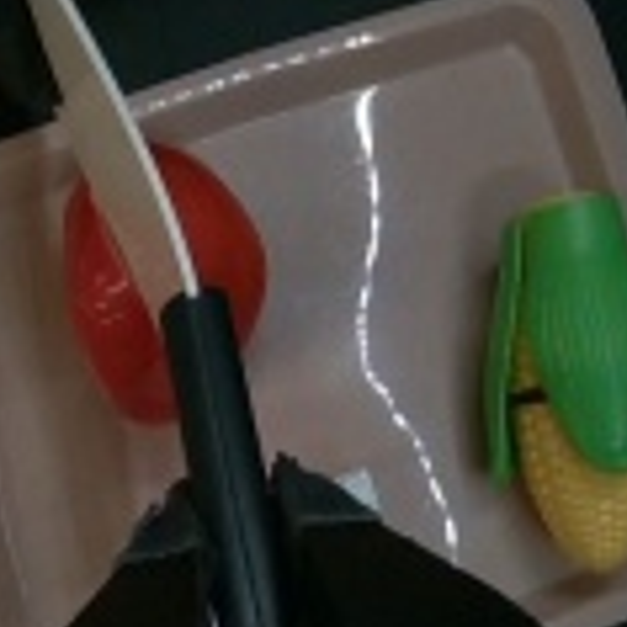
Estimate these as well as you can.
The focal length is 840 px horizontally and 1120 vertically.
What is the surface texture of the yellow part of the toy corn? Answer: Bumpy, with kernel-like dimples
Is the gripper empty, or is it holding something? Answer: Holding something
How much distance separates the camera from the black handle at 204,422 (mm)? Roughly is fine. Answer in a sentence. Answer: From the viewpoint of this photo, the black handle at 204,422 is 119 millimeters away.
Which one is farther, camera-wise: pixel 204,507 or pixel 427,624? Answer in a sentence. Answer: Looking at pixel 204,507 and pixel 427,624, the one further back is pixel 204,507.
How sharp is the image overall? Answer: Somewhat blurry
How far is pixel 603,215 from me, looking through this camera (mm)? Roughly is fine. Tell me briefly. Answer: Pixel 603,215 has a depth from the camera of 224 millimeters.
